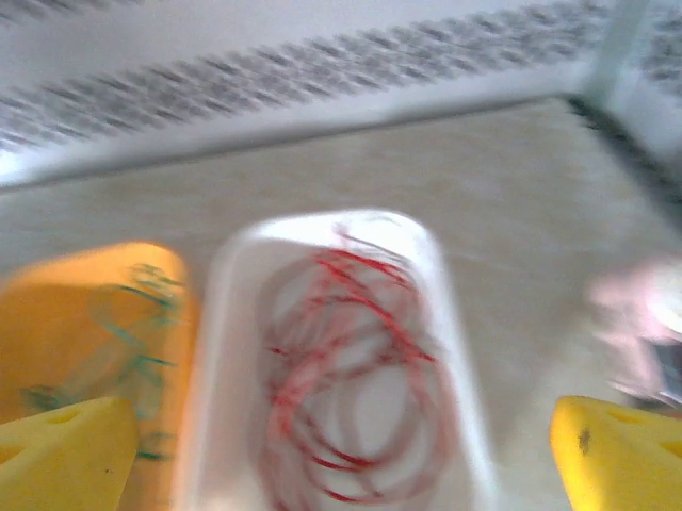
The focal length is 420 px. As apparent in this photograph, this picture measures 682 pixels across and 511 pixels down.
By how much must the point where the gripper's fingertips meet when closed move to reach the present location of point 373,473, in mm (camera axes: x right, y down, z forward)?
(20, 104, 179)

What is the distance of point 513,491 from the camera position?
0.261 metres

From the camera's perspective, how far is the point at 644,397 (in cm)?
26.6

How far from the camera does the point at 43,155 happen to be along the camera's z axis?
513mm

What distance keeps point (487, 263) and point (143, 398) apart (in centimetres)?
30.5

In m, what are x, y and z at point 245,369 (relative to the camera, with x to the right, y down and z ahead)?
(-0.072, 0.083, 0.315)

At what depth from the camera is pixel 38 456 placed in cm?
6.6

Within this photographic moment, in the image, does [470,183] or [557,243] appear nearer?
[557,243]

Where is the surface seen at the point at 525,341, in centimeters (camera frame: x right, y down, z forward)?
(14.3, 6.3, 32.2)

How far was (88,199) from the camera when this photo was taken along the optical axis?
485mm

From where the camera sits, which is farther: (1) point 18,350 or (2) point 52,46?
(2) point 52,46

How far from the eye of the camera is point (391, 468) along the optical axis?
273mm

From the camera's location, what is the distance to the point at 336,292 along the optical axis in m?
0.356

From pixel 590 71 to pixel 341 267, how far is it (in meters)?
0.415

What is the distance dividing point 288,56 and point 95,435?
1.517ft

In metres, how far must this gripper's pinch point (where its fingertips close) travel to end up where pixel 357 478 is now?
0.208

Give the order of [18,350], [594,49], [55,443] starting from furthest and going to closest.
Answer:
[594,49]
[18,350]
[55,443]

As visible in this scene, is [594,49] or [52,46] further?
[594,49]

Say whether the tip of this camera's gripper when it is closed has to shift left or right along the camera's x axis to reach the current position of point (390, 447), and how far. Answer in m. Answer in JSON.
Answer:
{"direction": "right", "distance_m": 0.032}

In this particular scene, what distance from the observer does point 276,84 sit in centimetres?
48.4

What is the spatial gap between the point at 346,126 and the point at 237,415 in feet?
1.250

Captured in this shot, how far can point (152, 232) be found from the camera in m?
0.440

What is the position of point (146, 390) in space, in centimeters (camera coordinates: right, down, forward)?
(-15.2, 10.1, 32.4)

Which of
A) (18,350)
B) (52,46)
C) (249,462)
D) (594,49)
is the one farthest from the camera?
(594,49)

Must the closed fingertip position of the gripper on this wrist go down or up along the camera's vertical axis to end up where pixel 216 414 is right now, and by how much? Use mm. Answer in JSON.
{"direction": "down", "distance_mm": 61}

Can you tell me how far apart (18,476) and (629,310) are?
0.302m

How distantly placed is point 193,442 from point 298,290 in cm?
15.6
